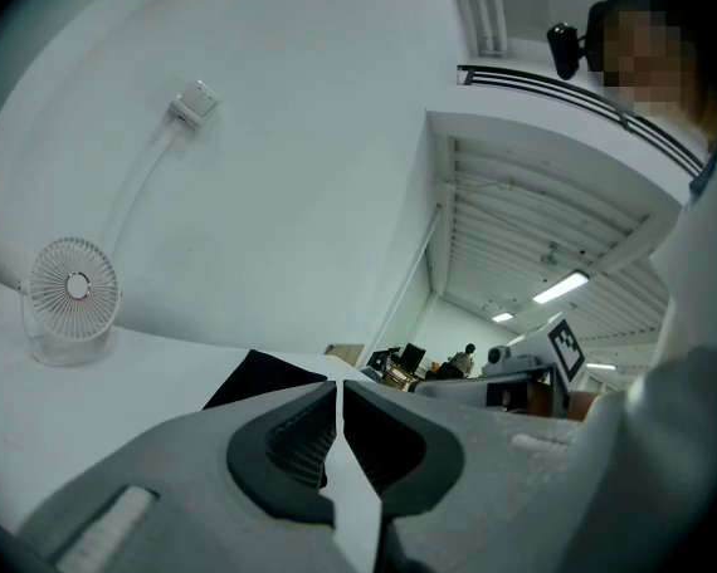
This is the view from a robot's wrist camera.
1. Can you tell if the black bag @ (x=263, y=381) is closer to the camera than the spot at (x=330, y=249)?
yes
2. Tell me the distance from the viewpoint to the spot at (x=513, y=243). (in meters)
2.220m
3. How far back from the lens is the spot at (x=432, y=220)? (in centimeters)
214.5cm
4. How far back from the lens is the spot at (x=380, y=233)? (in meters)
1.195m
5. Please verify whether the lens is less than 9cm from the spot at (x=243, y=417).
yes
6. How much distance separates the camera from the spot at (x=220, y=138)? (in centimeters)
32.6cm
